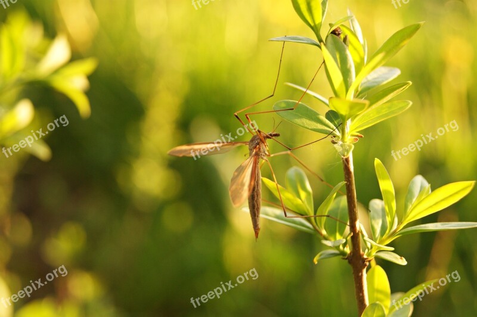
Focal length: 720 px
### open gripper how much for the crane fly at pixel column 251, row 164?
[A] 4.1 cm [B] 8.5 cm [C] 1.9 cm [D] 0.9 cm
A

